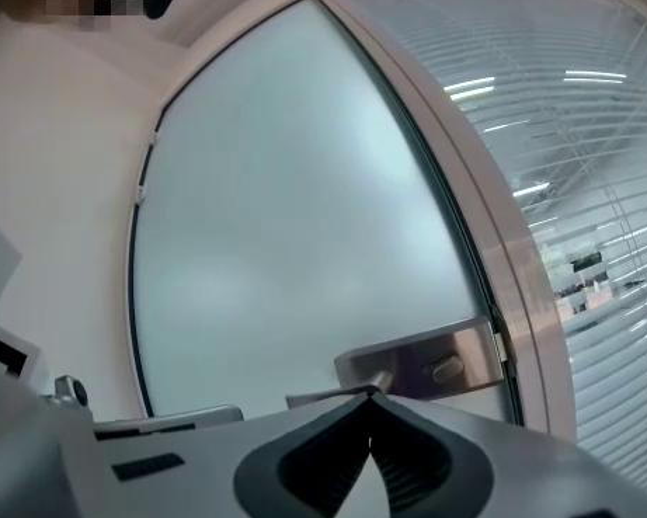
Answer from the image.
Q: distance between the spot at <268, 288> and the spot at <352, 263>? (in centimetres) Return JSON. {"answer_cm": 13.0}
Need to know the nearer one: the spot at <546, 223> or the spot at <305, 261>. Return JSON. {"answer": "spot at <546, 223>"}
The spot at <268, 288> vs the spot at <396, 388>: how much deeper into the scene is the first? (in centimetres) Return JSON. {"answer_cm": 12.5}
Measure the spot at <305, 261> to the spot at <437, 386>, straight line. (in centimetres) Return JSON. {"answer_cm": 21.9}
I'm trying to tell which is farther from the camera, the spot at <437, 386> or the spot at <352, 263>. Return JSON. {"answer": "spot at <352, 263>"}
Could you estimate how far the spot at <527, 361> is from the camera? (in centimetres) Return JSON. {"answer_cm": 12.1}
